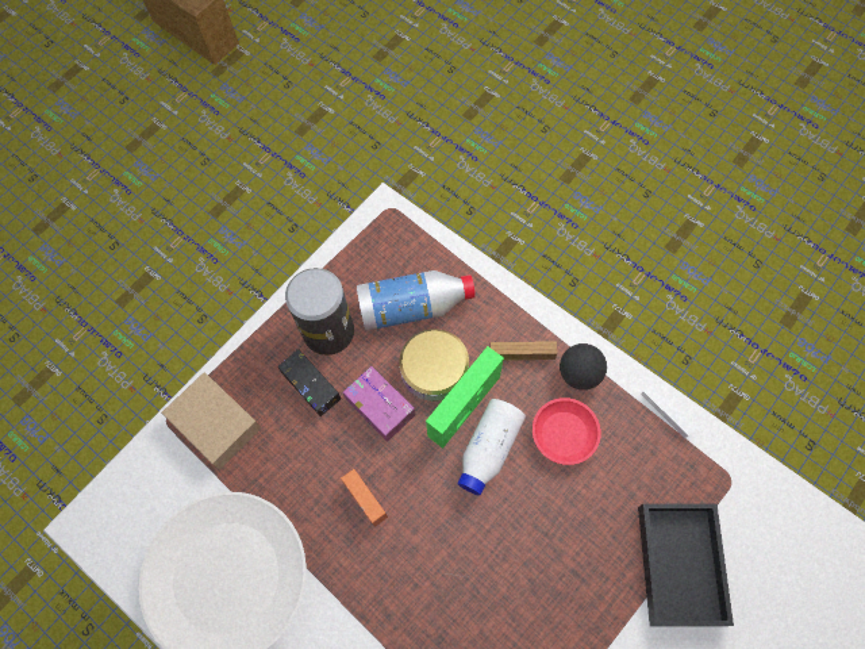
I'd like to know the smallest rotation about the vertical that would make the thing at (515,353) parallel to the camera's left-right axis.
0 deg
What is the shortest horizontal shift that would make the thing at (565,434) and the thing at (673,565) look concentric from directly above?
19.3cm
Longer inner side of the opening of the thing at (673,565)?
11.8cm
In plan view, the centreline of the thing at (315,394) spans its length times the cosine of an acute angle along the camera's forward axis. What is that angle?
39 deg
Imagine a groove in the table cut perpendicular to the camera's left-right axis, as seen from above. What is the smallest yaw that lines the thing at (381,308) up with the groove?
81 deg
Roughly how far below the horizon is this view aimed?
68 deg
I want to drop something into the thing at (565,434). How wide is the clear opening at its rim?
7.4cm
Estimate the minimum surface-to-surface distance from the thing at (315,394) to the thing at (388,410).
0.5cm
